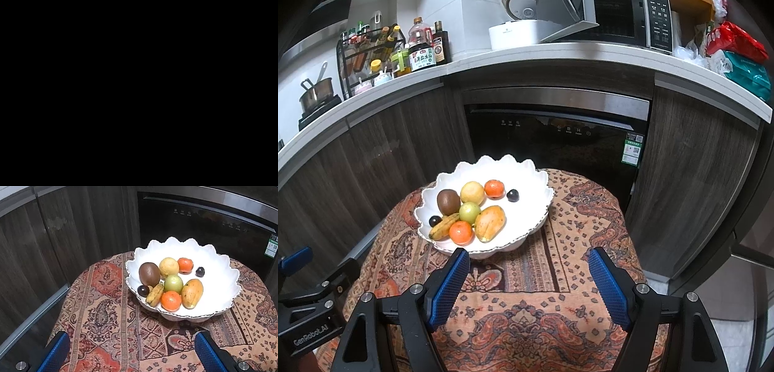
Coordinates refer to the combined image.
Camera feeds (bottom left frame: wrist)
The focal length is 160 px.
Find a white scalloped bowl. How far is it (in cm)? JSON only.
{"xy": [222, 290], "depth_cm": 35.7}
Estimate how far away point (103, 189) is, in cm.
49.7
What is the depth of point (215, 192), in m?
0.406
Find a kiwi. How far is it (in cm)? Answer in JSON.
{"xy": [149, 273], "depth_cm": 38.2}
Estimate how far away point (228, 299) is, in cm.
30.8
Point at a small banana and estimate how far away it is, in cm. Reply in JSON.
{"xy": [155, 295], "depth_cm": 33.7}
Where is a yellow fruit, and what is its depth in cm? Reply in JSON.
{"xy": [169, 266], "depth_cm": 39.1}
